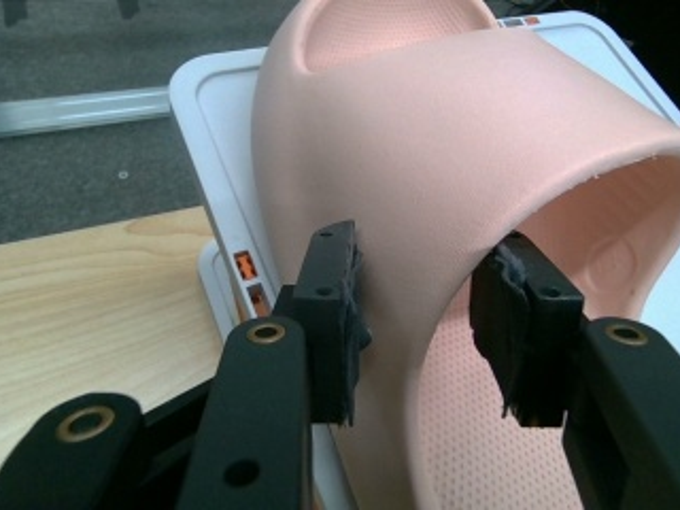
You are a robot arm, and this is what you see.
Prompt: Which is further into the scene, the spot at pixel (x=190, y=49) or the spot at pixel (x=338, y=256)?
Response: the spot at pixel (x=190, y=49)

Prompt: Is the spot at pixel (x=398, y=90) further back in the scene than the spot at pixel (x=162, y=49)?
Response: no

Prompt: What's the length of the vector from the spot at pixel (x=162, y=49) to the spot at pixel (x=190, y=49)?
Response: 6.8cm

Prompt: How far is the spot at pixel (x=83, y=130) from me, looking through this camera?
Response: 108.7cm

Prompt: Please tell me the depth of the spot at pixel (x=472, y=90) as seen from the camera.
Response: 10.2cm

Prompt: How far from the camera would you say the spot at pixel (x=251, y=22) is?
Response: 133.5cm

